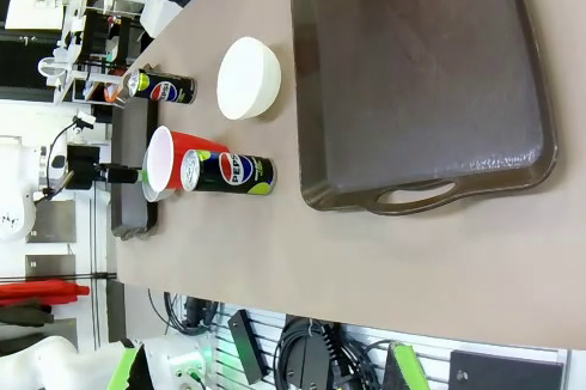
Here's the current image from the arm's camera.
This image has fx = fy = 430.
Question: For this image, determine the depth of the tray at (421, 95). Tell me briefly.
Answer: Estimated at 375 millimetres.

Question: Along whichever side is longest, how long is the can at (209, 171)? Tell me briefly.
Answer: About 124 millimetres, I think.

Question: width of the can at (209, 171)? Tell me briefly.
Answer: It's about 48 millimetres across.

